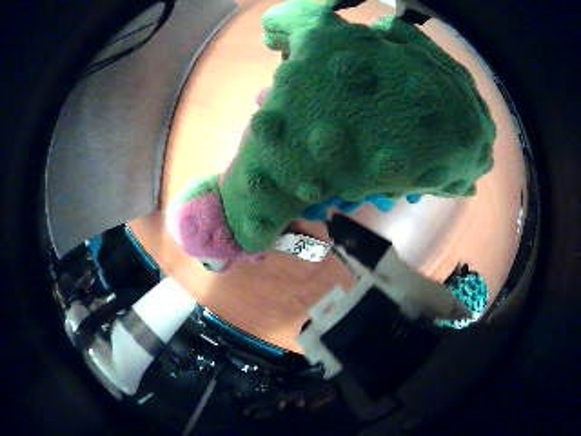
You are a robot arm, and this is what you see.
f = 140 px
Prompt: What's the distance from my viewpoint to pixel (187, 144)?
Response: 10.8 cm

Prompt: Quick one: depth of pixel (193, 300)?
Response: 21.5 cm

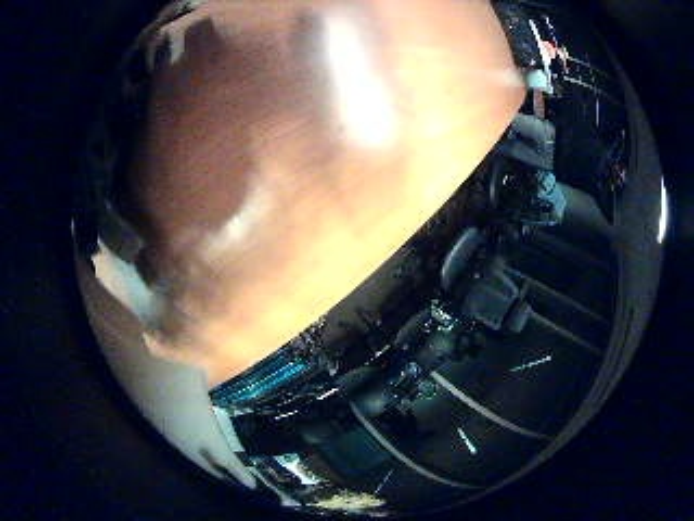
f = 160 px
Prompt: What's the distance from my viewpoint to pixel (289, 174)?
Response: 8.0 cm

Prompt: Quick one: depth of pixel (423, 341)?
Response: 166.1 cm

